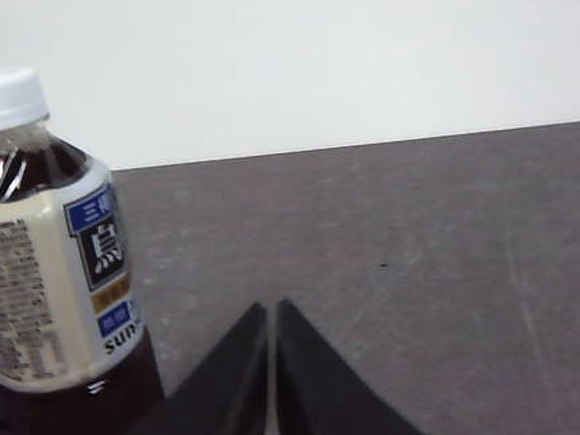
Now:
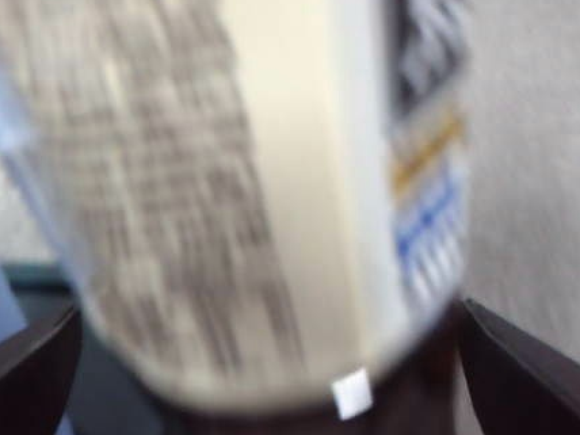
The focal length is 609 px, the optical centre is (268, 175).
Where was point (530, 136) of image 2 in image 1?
hidden
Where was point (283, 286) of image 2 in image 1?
[61, 338]
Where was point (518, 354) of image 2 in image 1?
on the gripper
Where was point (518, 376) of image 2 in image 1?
on the gripper
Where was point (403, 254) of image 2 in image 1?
[110, 329]
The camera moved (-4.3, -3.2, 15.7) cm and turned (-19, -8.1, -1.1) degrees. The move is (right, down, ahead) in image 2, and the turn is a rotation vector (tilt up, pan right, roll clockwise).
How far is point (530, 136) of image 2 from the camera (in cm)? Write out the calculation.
Same point in image 1: hidden, so can't triangulate
Depth ≈ 26.5 cm
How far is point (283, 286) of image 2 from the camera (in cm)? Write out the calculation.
Same point in image 1: (61, 338)
Lens distortion: small
Corrected for the turn = (61, 338) rotated by (19, 8.1, 1.1) degrees = (158, 127)
Parallax in y = 127 - 286 = -159 px
Pixels from centre = 127 - 175 = -48 px
Depth = (focal length · move down - pixels from centre · move ahead) / parallax = (609 · (-3.2) - (-48) · 15.7) / (-159) = (-1948.8 - (-753.6)) / (-159) = -1195.2 / (-159) = 7.5 cm
